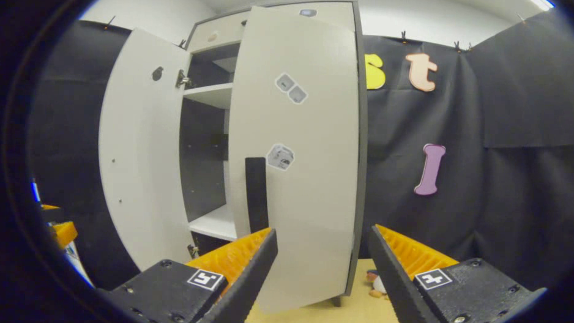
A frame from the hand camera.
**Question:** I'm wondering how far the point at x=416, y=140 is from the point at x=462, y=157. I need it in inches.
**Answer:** 12.0 in

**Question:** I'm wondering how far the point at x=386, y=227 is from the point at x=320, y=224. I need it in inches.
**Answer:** 27.8 in

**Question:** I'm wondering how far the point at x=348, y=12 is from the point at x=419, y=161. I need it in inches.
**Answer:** 32.6 in

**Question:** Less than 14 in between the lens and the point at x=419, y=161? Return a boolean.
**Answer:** False

